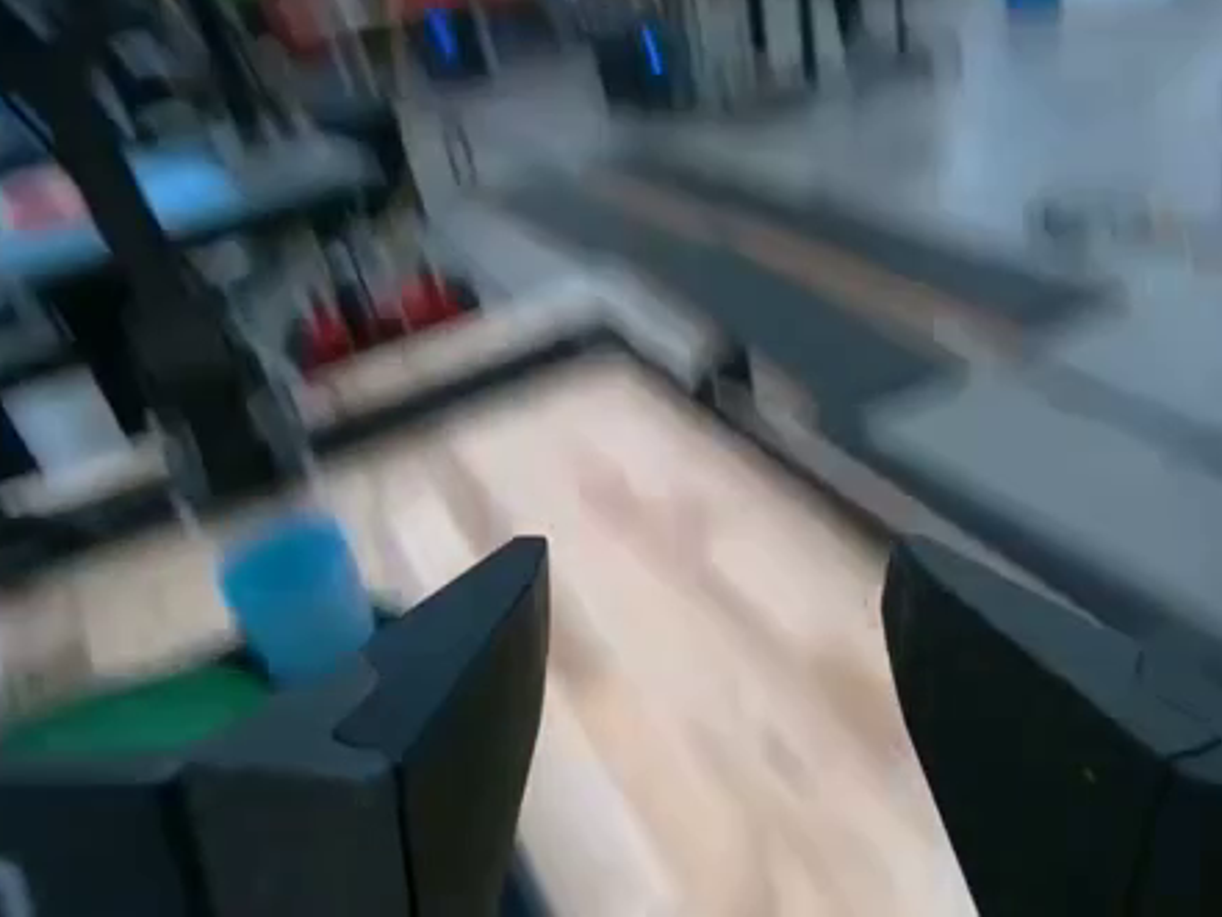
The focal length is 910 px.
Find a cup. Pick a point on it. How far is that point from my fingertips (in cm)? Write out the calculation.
Where the fingertips would meet: at (722, 580), depth: about 10.9 cm
Cup: at (306, 558), depth: about 55.1 cm
Forward = object depth - fingertip depth = 55.1 - 10.9 = 44.2 cm
Right of the fingertips: about -21.0 cm
Down from the fingertips: about 6.2 cm
Distance = sqrt(forward^2 + right^2 + down^2) = sqrt(44.2^2 + (-21.0)^2 + 6.2^2) = 49.3 cm
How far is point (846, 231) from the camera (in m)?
3.241
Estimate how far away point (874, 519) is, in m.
0.604
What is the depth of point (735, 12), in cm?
459.1
